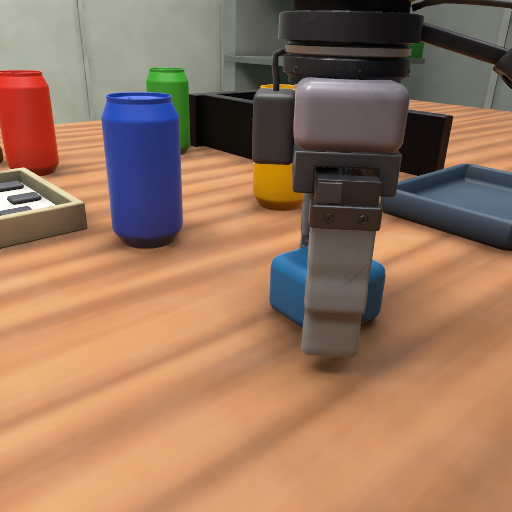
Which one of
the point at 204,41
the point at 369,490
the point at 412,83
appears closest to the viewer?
the point at 369,490

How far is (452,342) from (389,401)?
7.4cm

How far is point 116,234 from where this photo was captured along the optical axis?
1.329ft

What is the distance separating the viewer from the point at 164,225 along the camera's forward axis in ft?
1.300

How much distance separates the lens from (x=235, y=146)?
0.727 m

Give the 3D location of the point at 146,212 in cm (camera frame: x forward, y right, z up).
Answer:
(38.5, -8.7, 3.4)

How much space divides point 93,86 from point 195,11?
1.105 m

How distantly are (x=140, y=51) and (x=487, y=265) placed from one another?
3971 millimetres

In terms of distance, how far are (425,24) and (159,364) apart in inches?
8.50

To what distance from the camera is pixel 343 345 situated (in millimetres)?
249

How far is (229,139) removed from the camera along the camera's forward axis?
733 mm

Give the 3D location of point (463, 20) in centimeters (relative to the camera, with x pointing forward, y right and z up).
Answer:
(417.5, 178.1, 202.2)

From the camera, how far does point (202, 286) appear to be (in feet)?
1.137

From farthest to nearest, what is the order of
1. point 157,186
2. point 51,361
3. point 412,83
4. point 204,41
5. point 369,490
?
1. point 412,83
2. point 204,41
3. point 157,186
4. point 51,361
5. point 369,490

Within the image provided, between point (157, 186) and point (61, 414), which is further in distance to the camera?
point (157, 186)

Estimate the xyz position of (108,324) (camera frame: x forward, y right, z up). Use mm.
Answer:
(298, -90, -42)

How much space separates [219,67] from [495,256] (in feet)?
14.274

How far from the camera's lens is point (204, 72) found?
14.086 feet

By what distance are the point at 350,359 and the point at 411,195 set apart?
0.823ft

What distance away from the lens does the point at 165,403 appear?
0.773 ft

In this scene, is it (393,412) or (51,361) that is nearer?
(393,412)

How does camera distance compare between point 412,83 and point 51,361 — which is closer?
point 51,361

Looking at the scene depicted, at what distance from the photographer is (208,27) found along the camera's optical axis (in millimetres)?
4176
